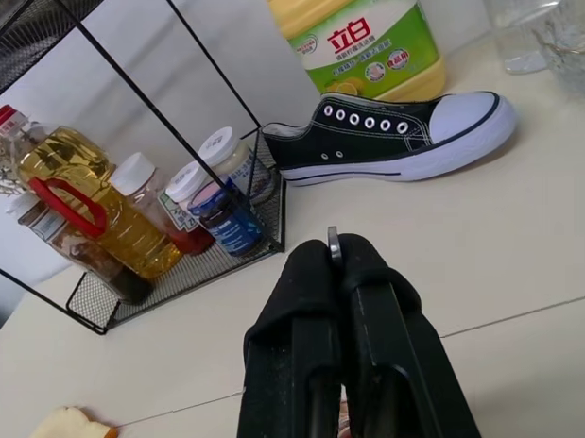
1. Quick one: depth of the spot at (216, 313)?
That's 39.6 centimeters.
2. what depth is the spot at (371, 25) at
38.2 centimeters or so.
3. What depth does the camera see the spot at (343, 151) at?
Roughly 39.1 centimeters.
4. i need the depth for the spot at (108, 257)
46.6 centimeters from the camera.
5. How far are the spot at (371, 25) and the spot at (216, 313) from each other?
Roughly 34.2 centimeters in a straight line.
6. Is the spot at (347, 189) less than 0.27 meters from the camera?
No
